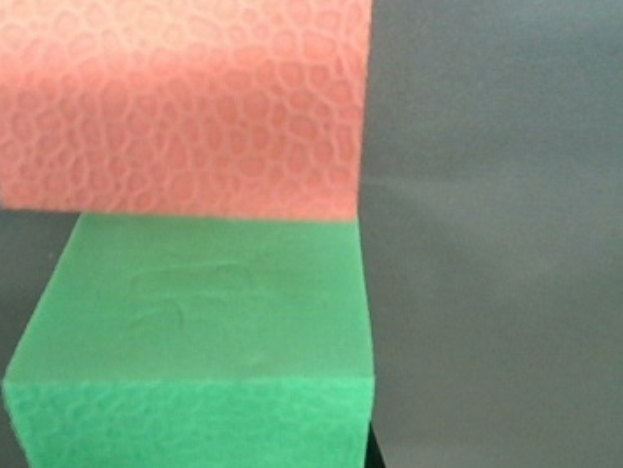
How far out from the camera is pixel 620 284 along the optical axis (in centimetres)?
18.9

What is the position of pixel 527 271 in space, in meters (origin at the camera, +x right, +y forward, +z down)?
(0.057, 0.186, 0.010)

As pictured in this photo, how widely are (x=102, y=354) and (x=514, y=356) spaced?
12.6cm

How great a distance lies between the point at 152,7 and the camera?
9.5cm

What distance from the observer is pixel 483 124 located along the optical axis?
170mm

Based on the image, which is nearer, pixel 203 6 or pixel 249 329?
pixel 203 6

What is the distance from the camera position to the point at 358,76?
3.96 inches

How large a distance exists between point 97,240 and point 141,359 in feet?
0.114

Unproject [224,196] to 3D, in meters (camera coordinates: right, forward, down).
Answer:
(-0.014, 0.107, -0.006)

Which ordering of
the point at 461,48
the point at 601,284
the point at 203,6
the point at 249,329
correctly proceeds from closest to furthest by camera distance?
the point at 203,6, the point at 249,329, the point at 461,48, the point at 601,284

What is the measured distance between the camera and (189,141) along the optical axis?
0.103 meters

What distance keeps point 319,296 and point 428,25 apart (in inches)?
2.98

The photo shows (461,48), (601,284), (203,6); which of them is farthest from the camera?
(601,284)

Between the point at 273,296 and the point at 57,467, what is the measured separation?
0.047 meters

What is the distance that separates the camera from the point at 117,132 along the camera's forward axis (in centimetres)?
10.2

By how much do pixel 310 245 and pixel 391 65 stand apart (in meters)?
0.056

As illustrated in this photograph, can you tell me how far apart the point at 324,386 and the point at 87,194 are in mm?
49

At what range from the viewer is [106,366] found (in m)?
0.108

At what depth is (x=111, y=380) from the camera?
4.17 inches

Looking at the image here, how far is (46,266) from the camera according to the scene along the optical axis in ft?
0.595

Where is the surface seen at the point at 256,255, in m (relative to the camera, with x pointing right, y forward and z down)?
(-0.011, 0.131, 0.004)

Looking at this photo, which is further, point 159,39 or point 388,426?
point 388,426

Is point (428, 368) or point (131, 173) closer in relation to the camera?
point (131, 173)
